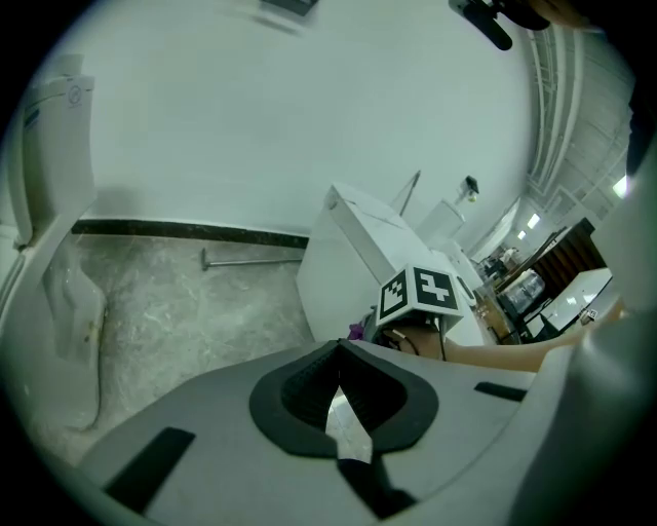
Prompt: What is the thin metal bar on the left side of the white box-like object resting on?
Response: It is resting on the grey floor.

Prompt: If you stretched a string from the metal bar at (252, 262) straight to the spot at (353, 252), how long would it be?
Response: about 558 millimetres

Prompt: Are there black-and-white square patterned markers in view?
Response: Yes, there are.

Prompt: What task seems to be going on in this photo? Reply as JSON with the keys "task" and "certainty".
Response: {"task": "a person seems to be holding or moving a device with black-and-white square markers, but the exact goal is unclear", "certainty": "low"}

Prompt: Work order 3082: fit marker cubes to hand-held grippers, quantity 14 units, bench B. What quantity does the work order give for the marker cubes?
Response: The work order gives a quantity of 14 units.

